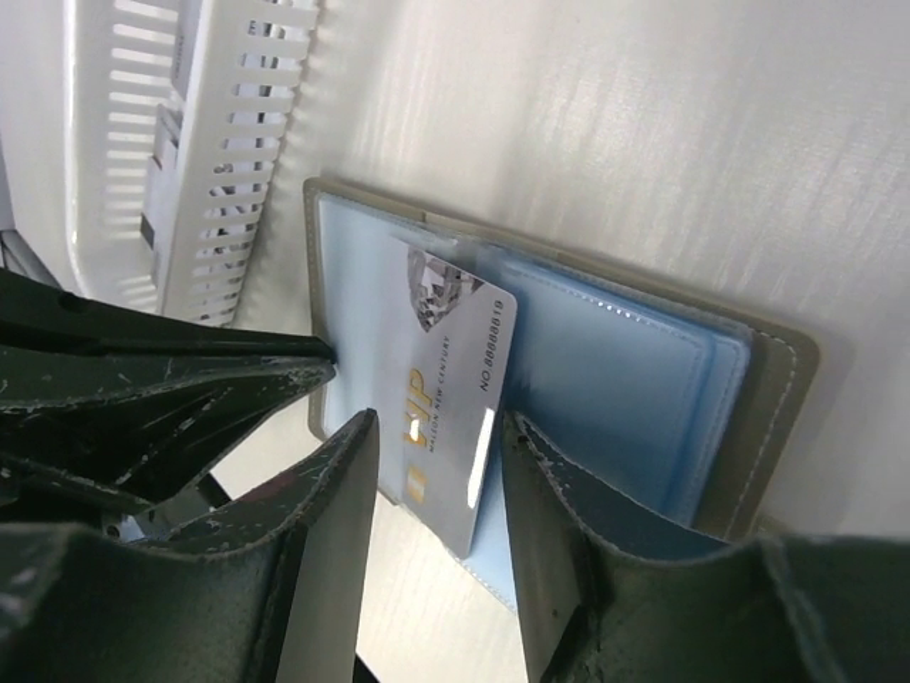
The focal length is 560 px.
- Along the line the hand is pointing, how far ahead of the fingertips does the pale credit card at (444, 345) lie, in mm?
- 18 mm.
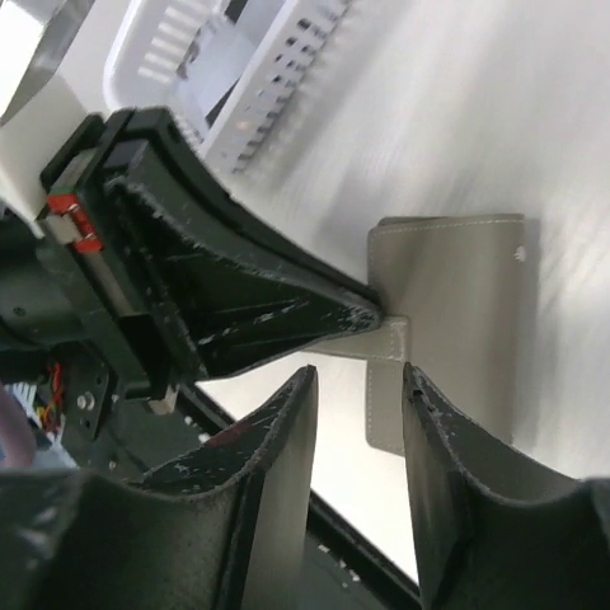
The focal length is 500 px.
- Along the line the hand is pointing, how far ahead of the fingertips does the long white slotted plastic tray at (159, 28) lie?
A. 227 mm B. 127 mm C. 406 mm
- A.
